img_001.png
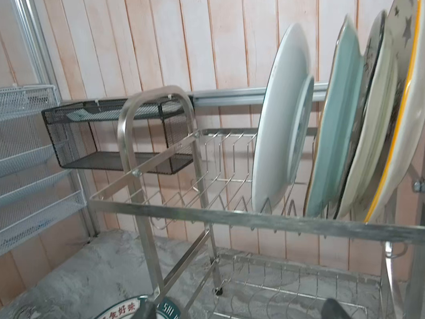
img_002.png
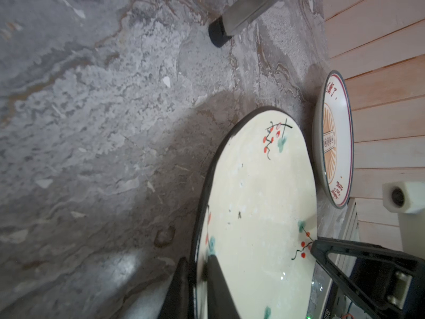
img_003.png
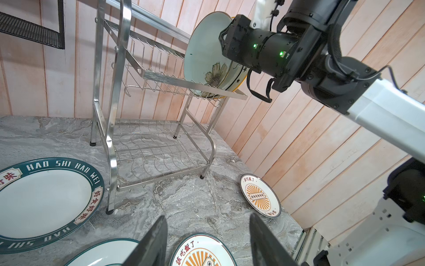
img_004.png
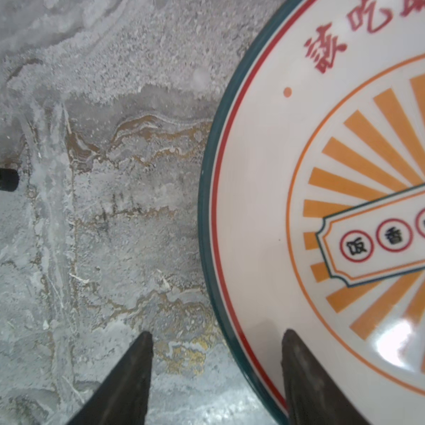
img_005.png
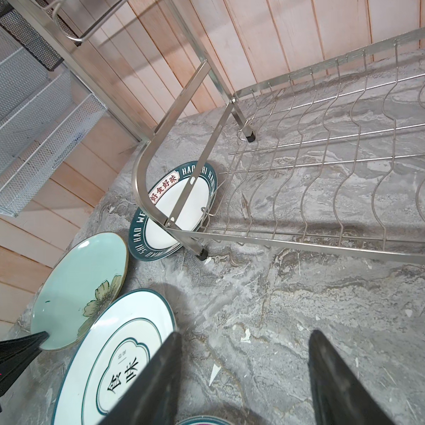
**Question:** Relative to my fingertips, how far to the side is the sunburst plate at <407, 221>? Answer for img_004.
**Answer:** 7.7 centimetres right.

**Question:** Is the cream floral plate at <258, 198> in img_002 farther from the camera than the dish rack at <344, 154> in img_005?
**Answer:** No.

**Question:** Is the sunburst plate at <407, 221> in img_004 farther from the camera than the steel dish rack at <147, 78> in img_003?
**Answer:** No.

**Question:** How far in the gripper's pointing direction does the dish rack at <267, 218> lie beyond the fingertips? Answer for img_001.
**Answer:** 11.0 centimetres.

